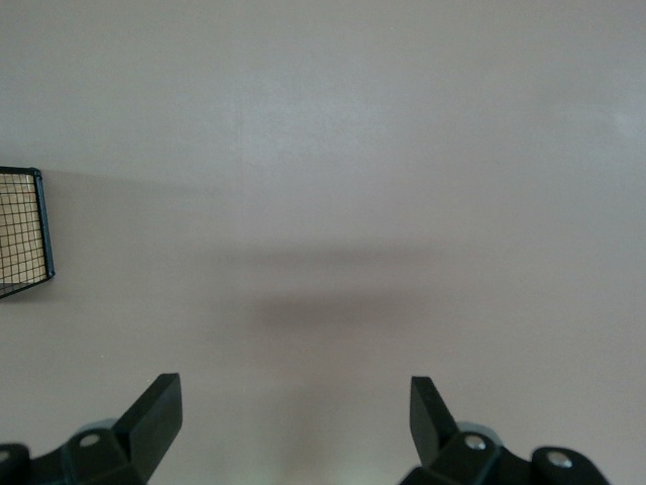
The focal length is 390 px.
1. Has the spot at 275,231 got more than 30 cm of space between it and the camera? Answer yes or no.
yes
2. Camera distance of the spot at 26,329 in cm? A rough figure will do.
It's about 58 cm away.
3. The spot at 540,126 — depth in cm? A rough figure will do.
Its depth is about 57 cm.
4. Let me know whether the spot at 304,199 is farther from the camera than 34 cm. Answer yes or no.
yes
5. How far from the camera would you say the spot at 605,213 is in cm? A rough figure will do.
It's roughly 59 cm from the lens.
6. What distance separates the spot at 575,227 from the camera in cm? A rough figure will do.
That's 59 cm.
